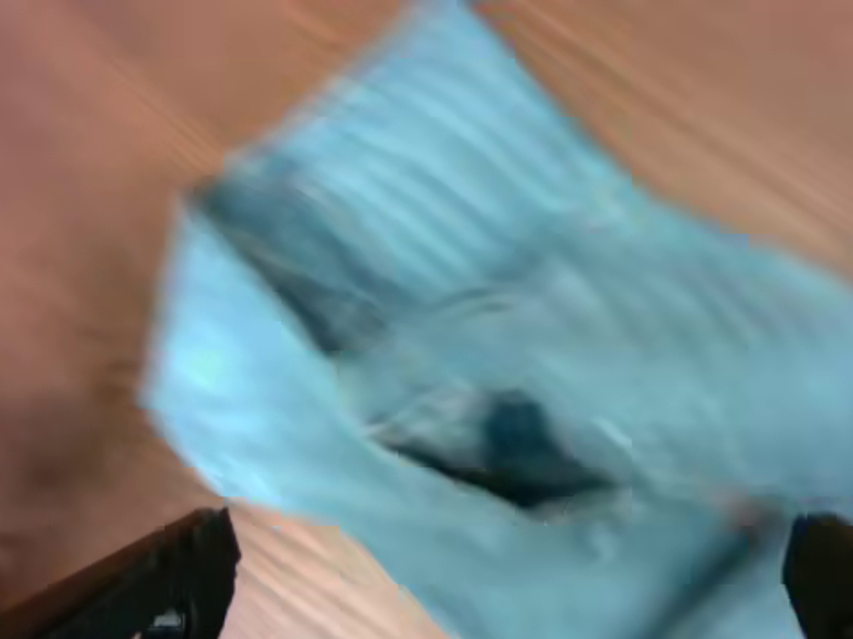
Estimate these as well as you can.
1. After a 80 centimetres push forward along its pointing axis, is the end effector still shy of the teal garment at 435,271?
No
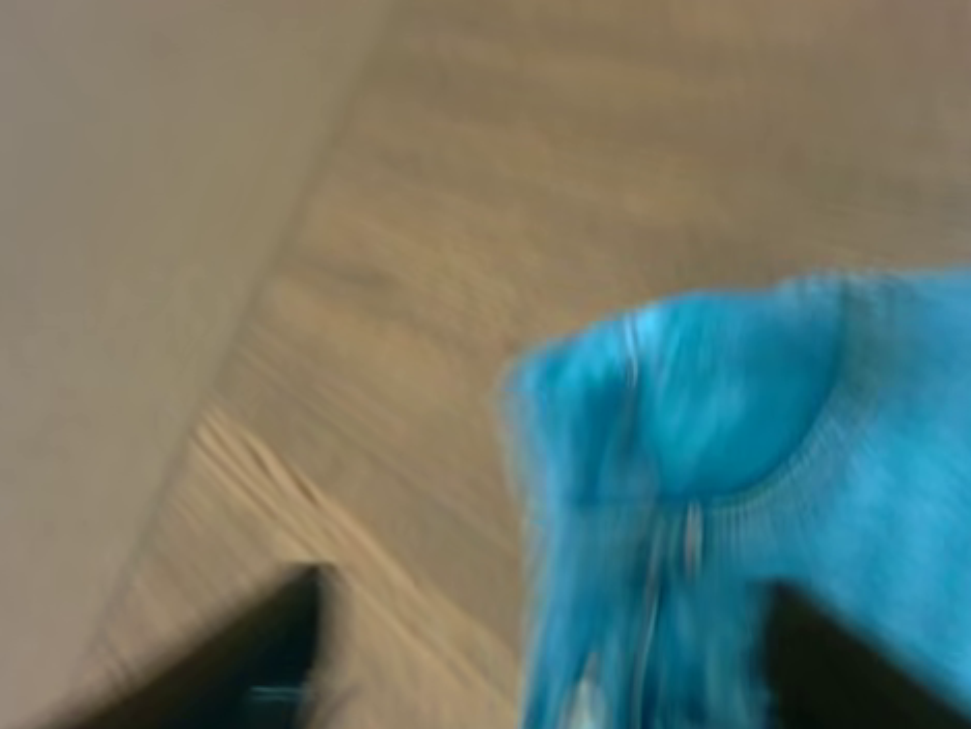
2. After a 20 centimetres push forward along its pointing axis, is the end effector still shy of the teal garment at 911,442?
No
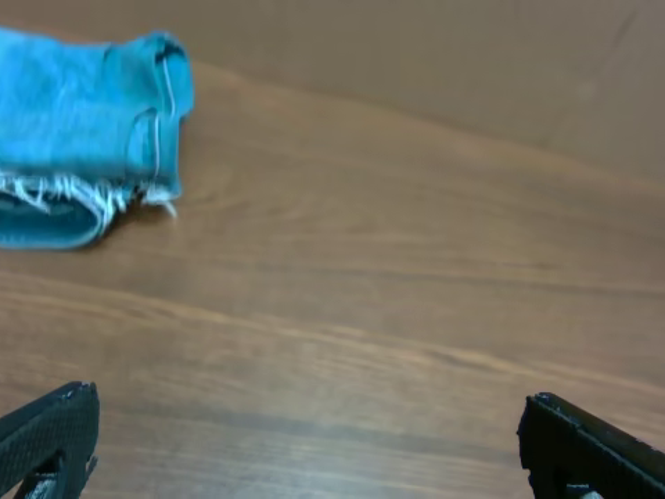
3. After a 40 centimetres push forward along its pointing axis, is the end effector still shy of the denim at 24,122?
No
